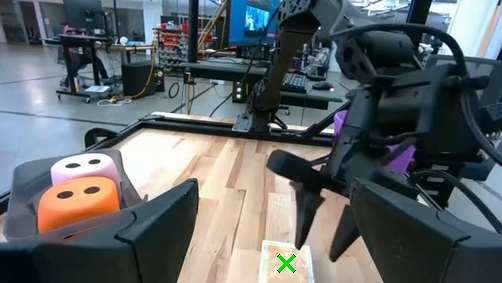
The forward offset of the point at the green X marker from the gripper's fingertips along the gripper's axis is 6.8 in.
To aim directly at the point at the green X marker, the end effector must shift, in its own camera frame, down.
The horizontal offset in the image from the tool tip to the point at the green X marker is 1.3 in right.
